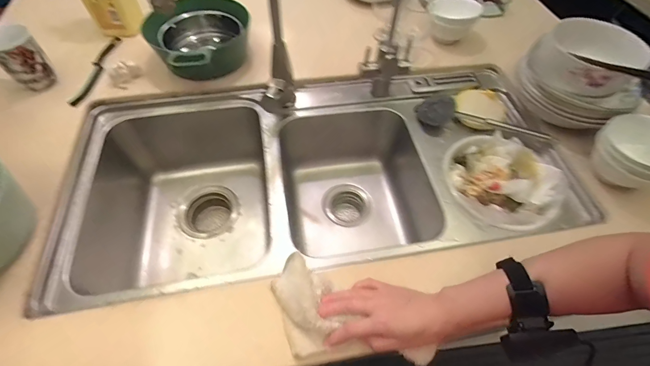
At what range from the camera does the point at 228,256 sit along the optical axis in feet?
2.319

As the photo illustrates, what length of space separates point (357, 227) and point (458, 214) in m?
0.247

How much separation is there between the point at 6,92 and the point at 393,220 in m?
0.891

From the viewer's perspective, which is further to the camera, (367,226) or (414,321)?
(367,226)

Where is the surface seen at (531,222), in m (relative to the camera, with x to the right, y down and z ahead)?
(0.368, 0.069, 0.567)

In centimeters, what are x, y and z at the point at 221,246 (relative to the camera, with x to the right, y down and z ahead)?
(-23.5, 14.4, 72.2)

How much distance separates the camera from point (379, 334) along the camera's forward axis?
1.248 ft

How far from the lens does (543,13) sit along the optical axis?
1.088m

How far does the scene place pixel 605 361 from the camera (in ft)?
1.480

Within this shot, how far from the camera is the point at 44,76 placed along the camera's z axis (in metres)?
0.646

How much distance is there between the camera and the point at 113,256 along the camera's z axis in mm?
633

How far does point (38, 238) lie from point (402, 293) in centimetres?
55.3

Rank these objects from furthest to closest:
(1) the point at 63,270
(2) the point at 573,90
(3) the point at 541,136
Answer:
(3) the point at 541,136 > (2) the point at 573,90 > (1) the point at 63,270

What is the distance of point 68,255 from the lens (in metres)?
0.508

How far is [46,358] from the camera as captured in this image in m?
0.401

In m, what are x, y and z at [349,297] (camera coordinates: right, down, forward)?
(0.031, 0.146, 0.409)

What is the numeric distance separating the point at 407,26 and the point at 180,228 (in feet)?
2.345

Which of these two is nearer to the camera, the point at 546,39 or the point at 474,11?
the point at 546,39

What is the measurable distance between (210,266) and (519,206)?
0.641 m

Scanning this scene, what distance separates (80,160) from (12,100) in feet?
0.873

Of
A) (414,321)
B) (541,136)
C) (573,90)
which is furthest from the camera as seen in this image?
(541,136)

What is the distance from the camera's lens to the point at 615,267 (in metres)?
0.322

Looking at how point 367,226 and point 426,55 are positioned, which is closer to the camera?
point 367,226
